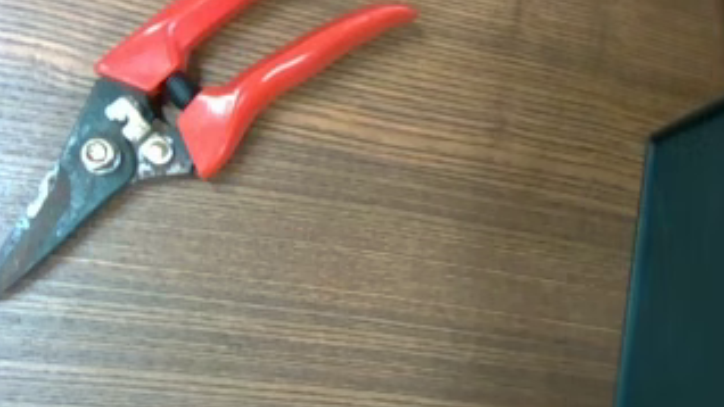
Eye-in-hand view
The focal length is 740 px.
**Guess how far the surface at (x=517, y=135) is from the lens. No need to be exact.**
280 mm

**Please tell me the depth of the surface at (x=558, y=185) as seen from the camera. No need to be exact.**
279 mm

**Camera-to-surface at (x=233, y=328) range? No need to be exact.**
255 mm

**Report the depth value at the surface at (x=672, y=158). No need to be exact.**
269 mm

